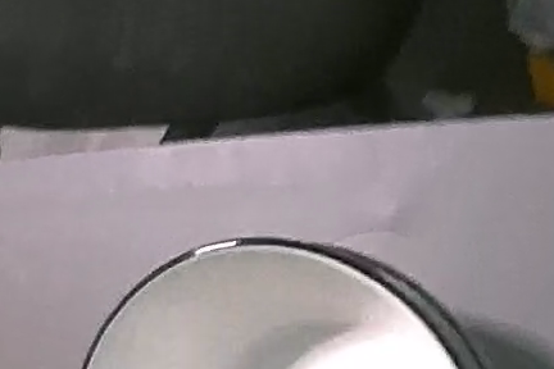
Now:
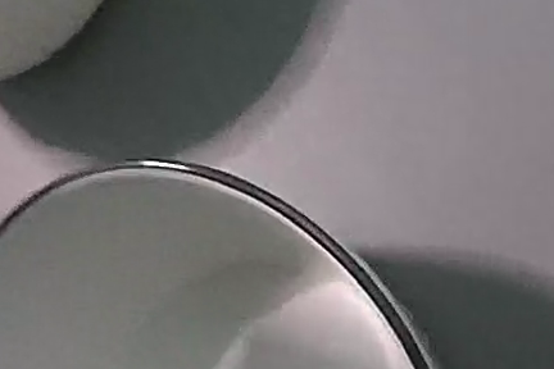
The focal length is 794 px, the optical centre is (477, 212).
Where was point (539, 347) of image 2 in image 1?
out of view
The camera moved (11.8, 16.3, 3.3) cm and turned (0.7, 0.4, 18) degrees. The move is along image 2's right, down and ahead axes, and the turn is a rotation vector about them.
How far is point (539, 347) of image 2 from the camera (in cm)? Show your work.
Match in image 1: out of view, so can't triangulate
Depth by eye ≈ 17.7 cm
